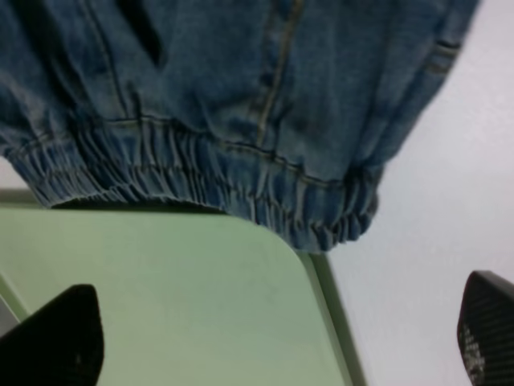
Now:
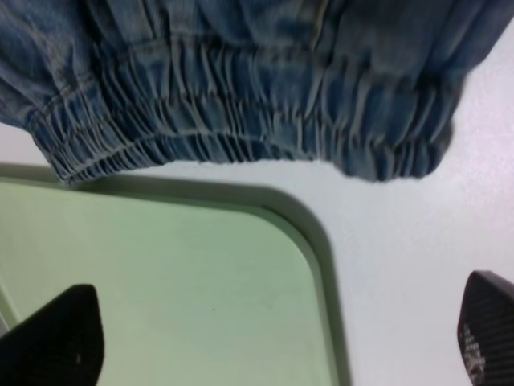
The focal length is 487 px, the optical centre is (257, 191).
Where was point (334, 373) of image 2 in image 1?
[342, 351]
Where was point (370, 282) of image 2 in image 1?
[361, 263]
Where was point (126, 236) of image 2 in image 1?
[130, 242]
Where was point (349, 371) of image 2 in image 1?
[356, 348]
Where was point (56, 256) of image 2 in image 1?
[70, 268]
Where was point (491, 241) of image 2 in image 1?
[467, 212]
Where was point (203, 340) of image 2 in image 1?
[217, 333]
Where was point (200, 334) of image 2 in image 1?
[213, 327]
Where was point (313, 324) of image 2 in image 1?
[315, 307]
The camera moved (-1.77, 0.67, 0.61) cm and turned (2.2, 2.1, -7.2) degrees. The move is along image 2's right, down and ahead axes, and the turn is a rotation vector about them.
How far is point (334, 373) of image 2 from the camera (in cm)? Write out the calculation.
In image 1: (342, 351)
Lens distortion: small
Without the rotation = (342, 351) rotated by (-2.2, -2.1, 7.2) degrees = (303, 380)
Disparity in x = 303 − 334 = -31 px
Pixels from centre = 303 − 257 = 46 px
Depth = (focal length × move right − pixels from centre × move ahead) / disparity = (487 × (-1.77) − 46 × 0.61) / (-31) = (-861.99 − 28.06) / (-31) = -890.05 / (-31) = 28.7 cm
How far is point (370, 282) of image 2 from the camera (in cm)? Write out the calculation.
In image 1: (361, 263)
Lens distortion: small
Without the rotation = (361, 263) rotated by (-2.2, -2.1, 7.2) degrees = (332, 293)
Disparity in x = 332 − 370 = -38 px
Pixels from centre = 332 − 257 = 75 px
Depth = (focal length × move right − pixels from centre × move ahead) / disparity = (487 × (-1.77) − 75 × 0.61) / (-38) = (-861.99 − 45.75) / (-38) = -907.74 / (-38) = 23.9 cm
